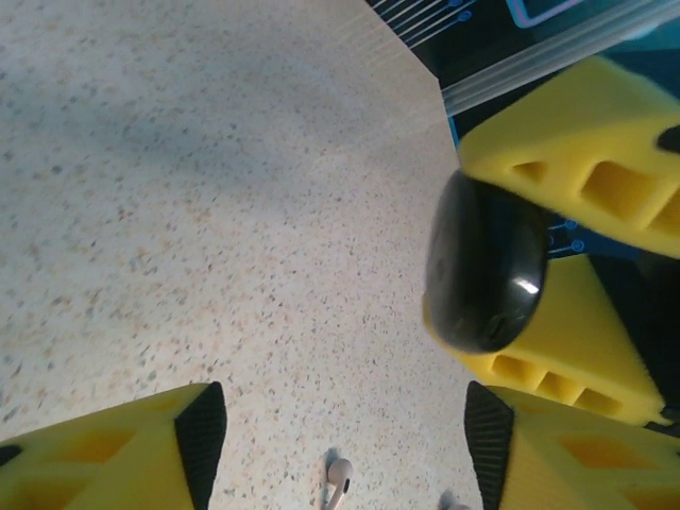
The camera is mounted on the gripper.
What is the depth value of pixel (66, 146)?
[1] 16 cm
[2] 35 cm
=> 1
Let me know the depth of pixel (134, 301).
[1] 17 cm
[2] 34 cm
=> 1
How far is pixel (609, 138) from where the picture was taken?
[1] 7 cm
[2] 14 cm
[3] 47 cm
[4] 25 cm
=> 1
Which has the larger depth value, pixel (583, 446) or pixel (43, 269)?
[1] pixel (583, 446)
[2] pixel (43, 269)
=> 2
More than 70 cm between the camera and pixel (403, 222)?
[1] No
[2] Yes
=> 1
